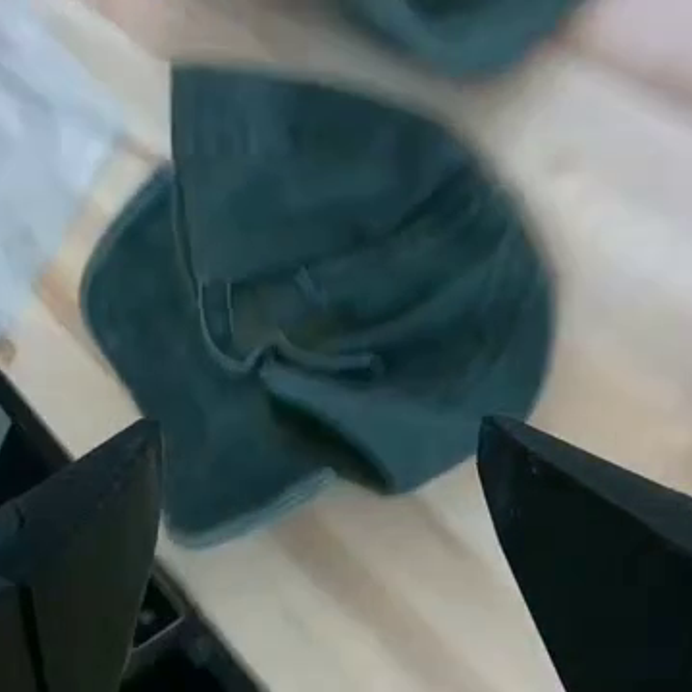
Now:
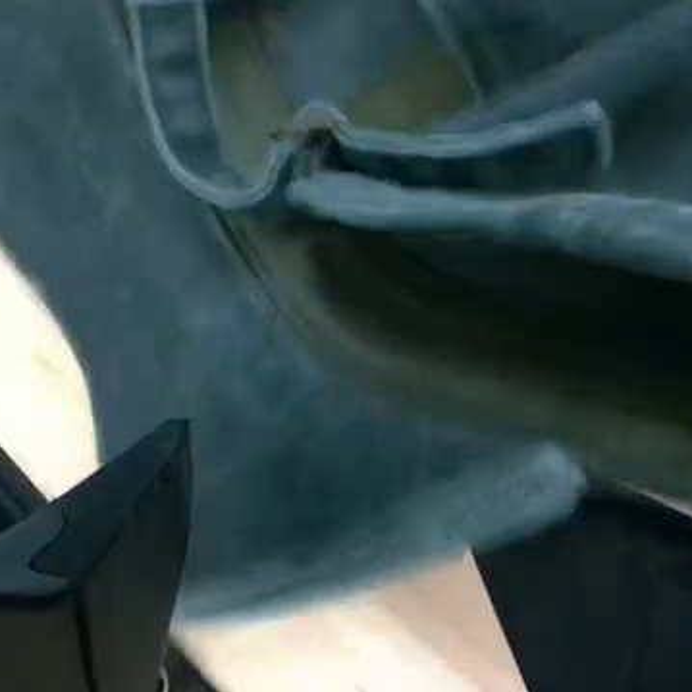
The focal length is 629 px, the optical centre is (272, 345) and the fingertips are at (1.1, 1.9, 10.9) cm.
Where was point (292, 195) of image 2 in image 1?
[260, 371]
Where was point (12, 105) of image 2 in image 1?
[134, 305]
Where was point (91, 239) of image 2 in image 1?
[163, 369]
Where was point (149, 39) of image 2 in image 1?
[205, 295]
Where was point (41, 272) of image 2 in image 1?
[135, 386]
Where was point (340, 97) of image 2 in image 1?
[294, 326]
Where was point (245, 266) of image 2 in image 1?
[240, 399]
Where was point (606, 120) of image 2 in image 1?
[382, 360]
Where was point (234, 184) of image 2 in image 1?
[237, 359]
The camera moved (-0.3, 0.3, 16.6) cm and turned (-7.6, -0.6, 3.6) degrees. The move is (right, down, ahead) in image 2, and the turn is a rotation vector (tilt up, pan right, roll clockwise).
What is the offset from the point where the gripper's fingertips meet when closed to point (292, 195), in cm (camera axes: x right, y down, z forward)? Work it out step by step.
Same point in image 1: (260, 371)
Lens distortion: small
With the camera's turn undone = (260, 371) rotated by (7.6, 0.6, -3.6) degrees = (266, 288)
Parallax in y = 288 - 195 = 93 px
Pixels from centre = 288 - 345 = -57 px
Depth = (focal length * move down - pixels from centre * move ahead) / parallax = (629 * 0.3 - (-57) * 16.6) / 93 = (188.7 - (-946.2)) / 93 = 1134.9 / 93 = 12.2 cm
Right of the camera = (x - centre x) * depth / focal length = (292 - 272) * 12.2 / 629 = 0.4 cm
Down from the camera = (y - centre y) * depth / focal length = (195 - 345) * 12.2 / 629 = -2.9 cm
Offset = (right, down, depth) - fingertips = (0.4, -2.9, 12.2) - (1.1, 1.9, 10.9) = (-0.7, -4.8, 1.3) cm
Would closing now pinch that exact spot? no
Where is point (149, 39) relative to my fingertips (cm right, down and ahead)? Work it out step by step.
Same point in image 1: (205, 295)
Lens distortion: small
With the camera's turn undone = (205, 295) rotated by (7.6, 0.6, -3.6) degrees = (205, 214)
Parallax in y = 214 - 39 = 175 px
Pixels from centre = 214 - 345 = -131 px
Depth = (focal length * move down - pixels from centre * move ahead) / parallax = (629 * 0.3 - (-131) * 16.6) / 175 = (188.7 - (-2174.6)) / 175 = 2363.3 / 175 = 13.5 cm
Right of the camera = (x - centre x) * depth / focal length = (149 - 272) * 13.5 / 629 = -2.6 cm
Down from the camera = (y - centre y) * depth / focal length = (39 - 345) * 13.5 / 629 = -6.6 cm
Offset = (right, down, depth) - fingertips = (-2.6, -6.6, 13.5) - (1.1, 1.9, 10.9) = (-3.7, -8.5, 2.6) cm
Would closing now pinch that exact spot? no
